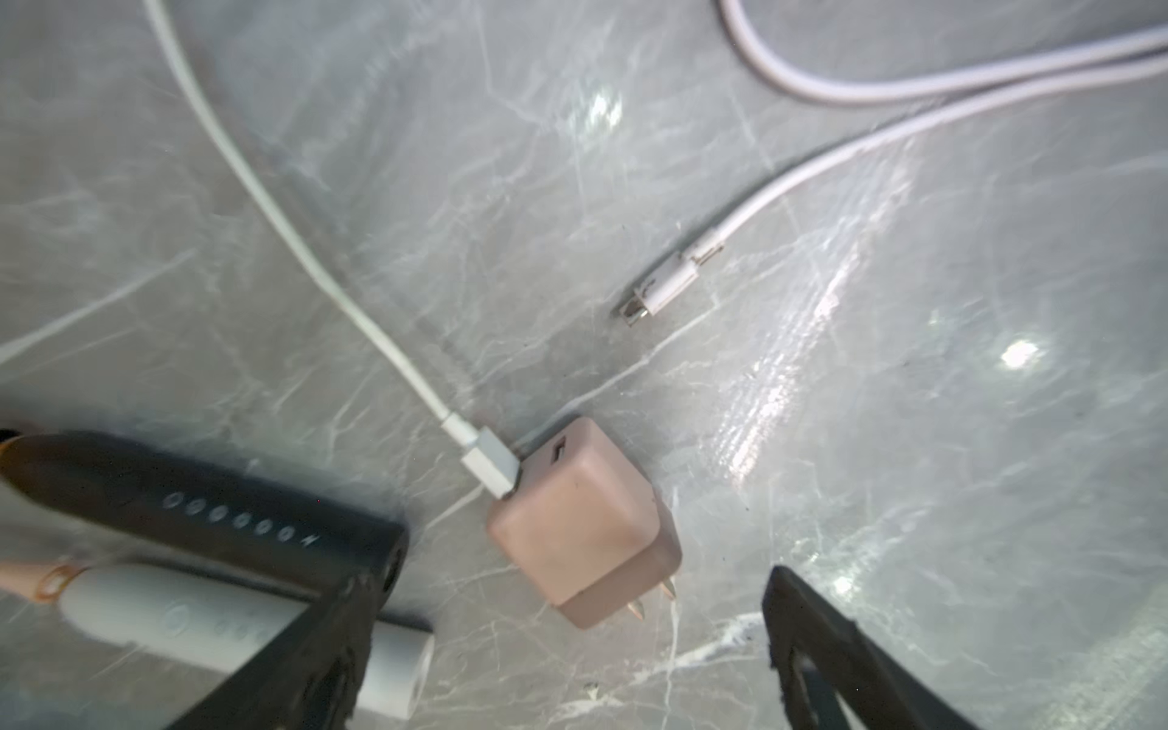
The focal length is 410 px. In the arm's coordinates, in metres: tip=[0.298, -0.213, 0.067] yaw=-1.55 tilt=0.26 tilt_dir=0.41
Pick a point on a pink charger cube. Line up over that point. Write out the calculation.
Pink charger cube: at (581, 525)
Going straight down, the gripper lands at: (579, 533)
Offset right in the image: about 0.001 m
Offset up in the image: about 0.003 m
Image right, in the arm's axes = (cos(yaw), sin(yaw)) = (cos(-1.55), sin(-1.55)) = (0.021, -1.000)
Image up, in the arm's axes = (-sin(yaw), cos(yaw)) = (1.000, 0.021)
Move = offset right * image right + offset up * image up = 0.001 * (0.021, -1.000) + 0.003 * (1.000, 0.021) = (0.003, -0.001) m
New position = tip + move = (0.298, -0.213) + (0.003, -0.001) = (0.301, -0.214) m
Length of the move = sqrt(0.003^2 + (-0.001)^2) = 0.003 m
Already lined up (within 0.02 m)? 0.003 < 0.02, so yes
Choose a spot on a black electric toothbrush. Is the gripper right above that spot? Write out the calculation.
Black electric toothbrush: at (208, 505)
Going straight down, the gripper lands at: (579, 533)
Offset right in the image: about -0.125 m
Offset up in the image: about -0.004 m
Image right, in the arm's axes = (cos(yaw), sin(yaw)) = (cos(-1.55), sin(-1.55)) = (0.021, -1.000)
Image up, in the arm's axes = (-sin(yaw), cos(yaw)) = (1.000, 0.021)
Move = offset right * image right + offset up * image up = -0.125 * (0.021, -1.000) + (-0.004) * (1.000, 0.021) = (-0.007, 0.125) m
New position = tip + move = (0.298, -0.213) + (-0.007, 0.125) = (0.291, -0.088) m
Length of the move = sqrt((-0.007)^2 + 0.125^2) = 0.125 m
Lined up (within 0.02 m)? 0.125 >= 0.02, so no
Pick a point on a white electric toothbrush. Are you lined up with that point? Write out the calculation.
White electric toothbrush: at (221, 622)
Going straight down, the gripper lands at: (579, 533)
Offset right in the image: about -0.129 m
Offset up in the image: about -0.047 m
Image right, in the arm's axes = (cos(yaw), sin(yaw)) = (cos(-1.55), sin(-1.55)) = (0.021, -1.000)
Image up, in the arm's axes = (-sin(yaw), cos(yaw)) = (1.000, 0.021)
Move = offset right * image right + offset up * image up = -0.129 * (0.021, -1.000) + (-0.047) * (1.000, 0.021) = (-0.050, 0.128) m
New position = tip + move = (0.298, -0.213) + (-0.050, 0.128) = (0.248, -0.085) m
Length of the move = sqrt((-0.050)^2 + 0.128^2) = 0.137 m
Lined up (within 0.02 m)? 0.137 >= 0.02, so no
